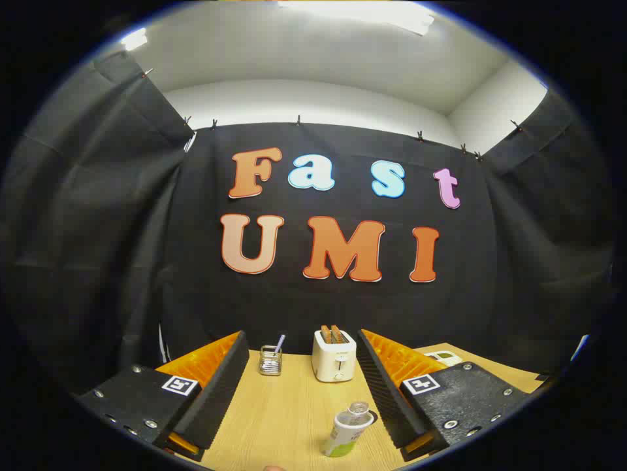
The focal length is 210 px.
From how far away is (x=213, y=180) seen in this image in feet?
3.35

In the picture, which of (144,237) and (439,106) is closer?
(144,237)

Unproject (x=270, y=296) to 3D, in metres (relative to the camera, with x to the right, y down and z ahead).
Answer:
(-0.182, 0.296, 0.870)

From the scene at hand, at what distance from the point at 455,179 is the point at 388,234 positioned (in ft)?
2.42

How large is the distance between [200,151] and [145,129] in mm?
426

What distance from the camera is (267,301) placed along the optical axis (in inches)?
34.01

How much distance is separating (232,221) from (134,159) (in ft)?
2.04

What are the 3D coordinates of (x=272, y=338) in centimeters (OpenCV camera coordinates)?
(-17.4, 51.2, 81.9)

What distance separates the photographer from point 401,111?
1.53 meters

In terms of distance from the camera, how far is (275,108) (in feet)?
4.54

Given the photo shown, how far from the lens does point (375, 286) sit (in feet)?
2.97

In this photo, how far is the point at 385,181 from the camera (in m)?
1.07

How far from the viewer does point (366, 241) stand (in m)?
0.95

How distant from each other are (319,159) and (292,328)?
956 mm

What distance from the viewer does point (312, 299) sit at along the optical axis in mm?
873

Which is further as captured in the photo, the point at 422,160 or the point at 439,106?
the point at 439,106

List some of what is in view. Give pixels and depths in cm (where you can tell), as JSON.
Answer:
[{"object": "small wire holder", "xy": [270, 360]}, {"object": "wooden table", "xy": [286, 418]}, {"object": "bottle", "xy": [347, 430]}, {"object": "white toaster", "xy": [334, 356], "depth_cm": 53.3}]

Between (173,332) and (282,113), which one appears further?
(282,113)
